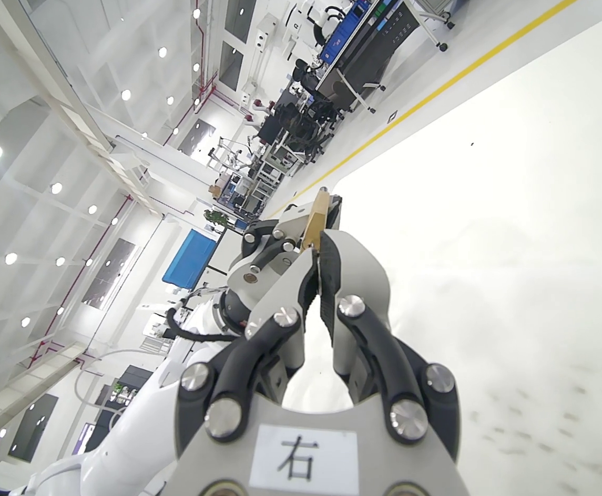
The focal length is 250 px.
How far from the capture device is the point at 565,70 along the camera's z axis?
0.222 meters

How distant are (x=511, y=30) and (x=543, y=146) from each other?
6.425 ft

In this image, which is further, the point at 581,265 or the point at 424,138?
the point at 424,138

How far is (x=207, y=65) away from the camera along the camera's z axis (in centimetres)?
578.7

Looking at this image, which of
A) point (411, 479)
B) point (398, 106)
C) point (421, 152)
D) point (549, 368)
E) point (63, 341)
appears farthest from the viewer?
point (63, 341)

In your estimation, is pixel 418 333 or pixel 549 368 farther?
pixel 418 333

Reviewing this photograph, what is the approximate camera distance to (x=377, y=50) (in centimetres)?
244.6

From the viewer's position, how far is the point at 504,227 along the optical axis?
0.224 meters

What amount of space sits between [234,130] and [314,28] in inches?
138.63

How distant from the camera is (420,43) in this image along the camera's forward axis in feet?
8.311

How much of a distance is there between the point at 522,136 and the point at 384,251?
20.6 centimetres

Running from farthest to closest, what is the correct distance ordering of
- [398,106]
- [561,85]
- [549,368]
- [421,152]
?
1. [398,106]
2. [421,152]
3. [561,85]
4. [549,368]

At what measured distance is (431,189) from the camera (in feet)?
1.107

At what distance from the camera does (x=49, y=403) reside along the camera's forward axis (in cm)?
468.1

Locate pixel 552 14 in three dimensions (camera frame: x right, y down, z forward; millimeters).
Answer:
(1317, -1224, 1086)

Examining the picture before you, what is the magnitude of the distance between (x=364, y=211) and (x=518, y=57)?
1609 mm

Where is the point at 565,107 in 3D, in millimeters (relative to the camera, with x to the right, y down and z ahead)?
(254, -134, 211)

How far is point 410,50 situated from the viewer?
2.674 meters

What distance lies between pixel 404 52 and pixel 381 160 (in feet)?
10.988

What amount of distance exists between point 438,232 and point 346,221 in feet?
0.801

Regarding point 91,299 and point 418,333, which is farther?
point 91,299

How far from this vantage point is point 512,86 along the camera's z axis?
0.281 m

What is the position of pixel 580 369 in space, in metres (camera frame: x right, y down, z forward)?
(0.175, 0.076, 0.138)
